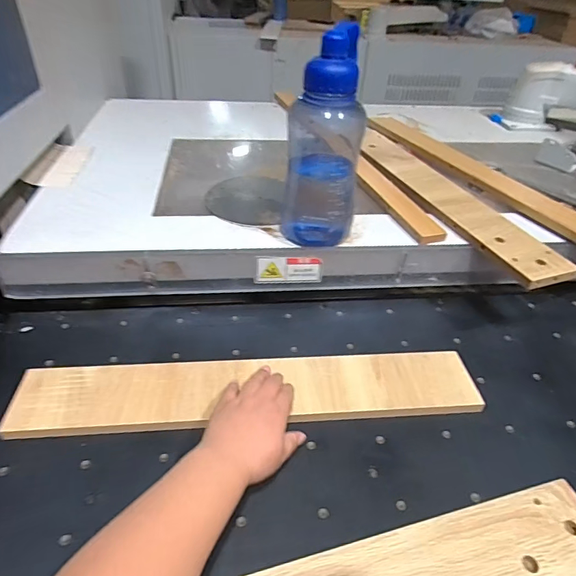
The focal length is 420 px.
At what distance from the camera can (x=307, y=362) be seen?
21.91 inches

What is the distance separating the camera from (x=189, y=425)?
0.481m

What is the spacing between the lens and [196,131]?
0.941 meters

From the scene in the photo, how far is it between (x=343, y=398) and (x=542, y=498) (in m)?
0.226

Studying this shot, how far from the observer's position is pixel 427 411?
51.1 cm

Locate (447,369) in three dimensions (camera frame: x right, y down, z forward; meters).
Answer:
(0.211, 0.107, 0.558)

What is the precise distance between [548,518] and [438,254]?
1.190 feet

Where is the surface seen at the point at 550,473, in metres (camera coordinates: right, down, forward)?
(0.293, 0.208, 0.470)

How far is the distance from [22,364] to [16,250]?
151 millimetres

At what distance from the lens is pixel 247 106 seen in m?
1.119

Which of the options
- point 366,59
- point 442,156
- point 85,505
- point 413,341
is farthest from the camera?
point 366,59

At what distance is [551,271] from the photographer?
0.562 metres

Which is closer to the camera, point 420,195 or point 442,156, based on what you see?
point 420,195

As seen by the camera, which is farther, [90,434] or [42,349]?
[42,349]

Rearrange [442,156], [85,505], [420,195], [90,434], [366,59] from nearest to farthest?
[85,505] → [90,434] → [420,195] → [442,156] → [366,59]

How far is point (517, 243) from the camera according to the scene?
2.015 feet

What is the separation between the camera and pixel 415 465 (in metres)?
0.471

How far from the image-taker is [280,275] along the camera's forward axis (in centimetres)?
61.9

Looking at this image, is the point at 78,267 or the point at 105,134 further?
the point at 105,134

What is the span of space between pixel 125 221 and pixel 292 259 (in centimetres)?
26.0

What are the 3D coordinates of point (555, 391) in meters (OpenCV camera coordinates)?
(0.353, 0.137, 0.556)

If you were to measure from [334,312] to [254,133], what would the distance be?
1.617 ft

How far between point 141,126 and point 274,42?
55.68 inches
